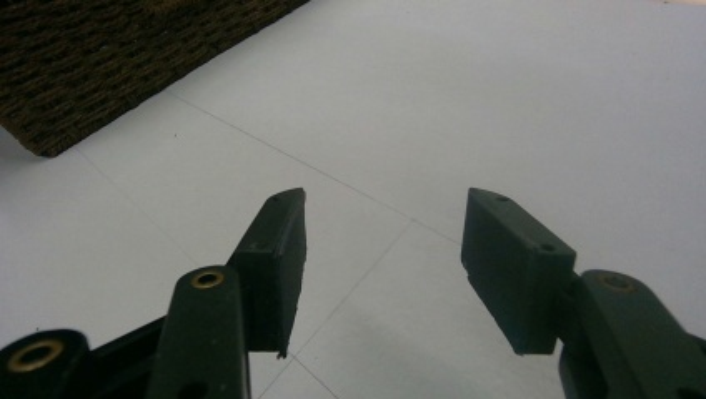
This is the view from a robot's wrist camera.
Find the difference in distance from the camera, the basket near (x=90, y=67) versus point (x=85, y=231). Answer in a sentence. The distance from the camera to the basket near (x=90, y=67) exceeds that to point (x=85, y=231) by 0.059 m.
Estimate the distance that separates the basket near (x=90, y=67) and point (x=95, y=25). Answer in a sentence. distance from the basket near (x=90, y=67) to point (x=95, y=25) is roughly 0.033 m
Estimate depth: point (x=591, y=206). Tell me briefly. Point (x=591, y=206) lies at roughly 0.185 m from the camera.
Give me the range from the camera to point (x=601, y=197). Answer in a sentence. From the viewpoint of this photo, point (x=601, y=197) is 0.188 m away.
